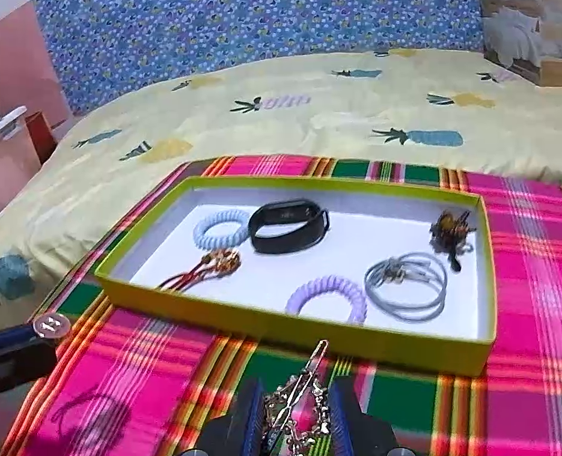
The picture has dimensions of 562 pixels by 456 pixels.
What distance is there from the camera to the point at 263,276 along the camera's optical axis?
0.273m

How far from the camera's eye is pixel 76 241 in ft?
1.763

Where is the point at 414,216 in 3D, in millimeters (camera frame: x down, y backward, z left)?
(-12, -300, -112)

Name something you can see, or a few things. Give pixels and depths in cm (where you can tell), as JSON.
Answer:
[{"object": "chain", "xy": [299, 403]}, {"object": "cardboard box", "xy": [537, 12]}, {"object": "purple coil", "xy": [326, 301], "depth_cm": 24.2}, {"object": "brown clip", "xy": [452, 229], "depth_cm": 25.7}, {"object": "yellow-rimmed tray", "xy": [296, 322], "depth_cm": 20.0}, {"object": "red cord bracelet", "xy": [206, 271]}]

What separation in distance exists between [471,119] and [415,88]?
275mm

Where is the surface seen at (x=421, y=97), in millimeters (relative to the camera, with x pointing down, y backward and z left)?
(-348, -861, -349)

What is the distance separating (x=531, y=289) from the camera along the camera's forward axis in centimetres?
22.2

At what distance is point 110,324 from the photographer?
260 millimetres

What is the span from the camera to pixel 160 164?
693mm

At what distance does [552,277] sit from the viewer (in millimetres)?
227

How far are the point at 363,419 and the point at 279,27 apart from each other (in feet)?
4.684

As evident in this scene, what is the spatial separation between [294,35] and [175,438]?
4.598ft

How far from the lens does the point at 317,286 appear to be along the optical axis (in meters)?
0.248

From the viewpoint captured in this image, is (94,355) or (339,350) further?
(94,355)

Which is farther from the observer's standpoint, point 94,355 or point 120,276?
point 120,276

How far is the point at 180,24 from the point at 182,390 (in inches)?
54.35

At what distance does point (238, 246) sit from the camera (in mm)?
309

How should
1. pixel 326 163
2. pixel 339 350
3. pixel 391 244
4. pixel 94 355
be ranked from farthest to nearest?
1. pixel 326 163
2. pixel 391 244
3. pixel 94 355
4. pixel 339 350
